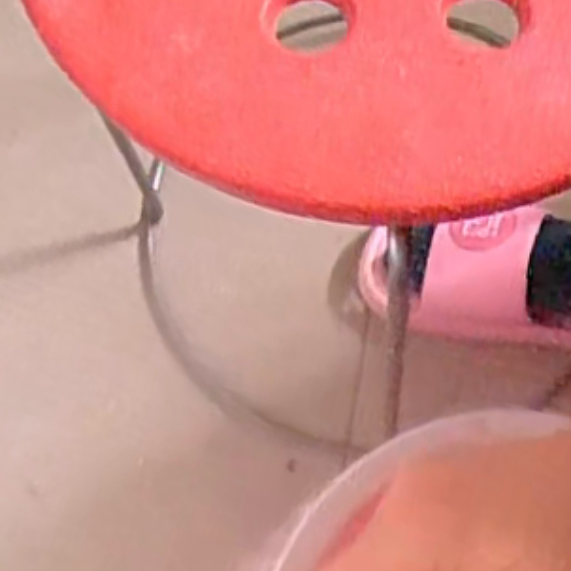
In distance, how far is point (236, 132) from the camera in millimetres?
362

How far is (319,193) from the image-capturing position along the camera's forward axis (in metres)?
0.36

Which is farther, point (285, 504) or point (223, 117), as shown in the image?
point (285, 504)

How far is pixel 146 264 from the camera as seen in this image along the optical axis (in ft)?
2.67

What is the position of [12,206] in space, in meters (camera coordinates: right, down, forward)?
(-0.213, -0.063, 0.842)

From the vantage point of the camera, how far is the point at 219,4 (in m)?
0.39

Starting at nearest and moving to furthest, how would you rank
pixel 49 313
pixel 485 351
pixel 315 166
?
pixel 315 166 < pixel 485 351 < pixel 49 313

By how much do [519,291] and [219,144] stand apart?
409 mm

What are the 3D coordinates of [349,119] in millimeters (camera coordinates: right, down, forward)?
(22, -57, 359)

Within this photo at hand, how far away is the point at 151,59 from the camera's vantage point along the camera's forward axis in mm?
378

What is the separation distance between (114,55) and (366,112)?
0.09 meters

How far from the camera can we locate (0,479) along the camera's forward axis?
2.778 ft

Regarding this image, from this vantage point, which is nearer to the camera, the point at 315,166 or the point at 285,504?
the point at 315,166

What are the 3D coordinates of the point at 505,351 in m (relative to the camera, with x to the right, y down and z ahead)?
(0.159, 0.047, 0.751)

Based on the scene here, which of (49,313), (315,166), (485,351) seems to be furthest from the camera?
(49,313)

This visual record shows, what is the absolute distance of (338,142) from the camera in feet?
1.17

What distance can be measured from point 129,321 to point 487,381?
0.908 ft

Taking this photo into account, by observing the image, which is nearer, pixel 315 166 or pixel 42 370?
pixel 315 166

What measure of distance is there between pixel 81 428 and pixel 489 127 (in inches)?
22.02

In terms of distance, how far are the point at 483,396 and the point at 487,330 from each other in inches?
2.16

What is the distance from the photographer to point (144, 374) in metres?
0.83

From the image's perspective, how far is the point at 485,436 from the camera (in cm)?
49.9

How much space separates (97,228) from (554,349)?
0.36 m
